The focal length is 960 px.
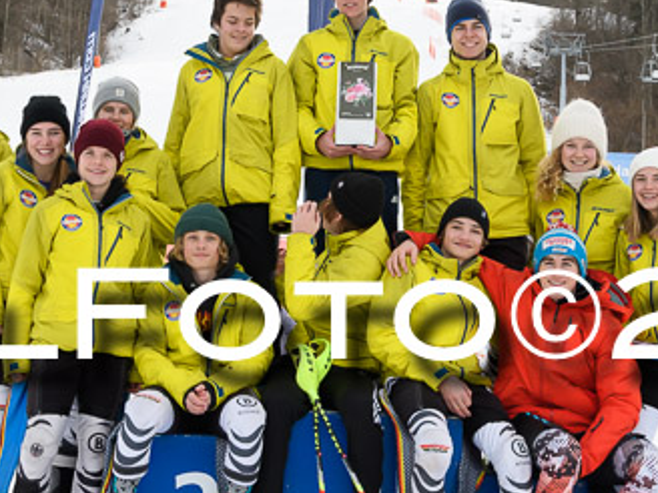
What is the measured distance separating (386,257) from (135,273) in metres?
0.95

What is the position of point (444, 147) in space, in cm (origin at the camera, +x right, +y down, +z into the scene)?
(50, -43, 412)

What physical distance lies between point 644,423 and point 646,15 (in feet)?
143

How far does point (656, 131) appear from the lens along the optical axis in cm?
3780

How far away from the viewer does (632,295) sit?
378 centimetres

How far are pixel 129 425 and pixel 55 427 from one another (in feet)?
0.96

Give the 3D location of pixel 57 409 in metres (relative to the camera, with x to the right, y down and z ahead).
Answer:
(-0.99, 0.60, 3.52)

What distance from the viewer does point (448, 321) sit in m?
3.48

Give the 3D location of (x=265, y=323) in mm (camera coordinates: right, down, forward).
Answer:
(-237, 291, 3614)

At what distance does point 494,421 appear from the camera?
341 centimetres

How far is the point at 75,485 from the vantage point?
360 cm

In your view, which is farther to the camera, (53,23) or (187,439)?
(53,23)

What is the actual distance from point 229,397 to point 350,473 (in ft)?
1.69

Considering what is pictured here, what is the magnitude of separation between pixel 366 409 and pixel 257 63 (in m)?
1.56

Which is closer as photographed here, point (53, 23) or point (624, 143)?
point (624, 143)

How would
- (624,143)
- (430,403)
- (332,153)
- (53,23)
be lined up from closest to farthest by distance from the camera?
1. (430,403)
2. (332,153)
3. (624,143)
4. (53,23)

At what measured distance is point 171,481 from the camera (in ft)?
11.6

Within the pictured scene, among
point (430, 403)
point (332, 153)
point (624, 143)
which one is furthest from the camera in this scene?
point (624, 143)

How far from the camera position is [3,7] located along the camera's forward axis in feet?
163

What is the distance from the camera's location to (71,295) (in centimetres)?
359

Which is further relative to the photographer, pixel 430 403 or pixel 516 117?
pixel 516 117

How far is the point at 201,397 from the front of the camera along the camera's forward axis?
347cm

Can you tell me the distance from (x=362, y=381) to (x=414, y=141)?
3.73 ft
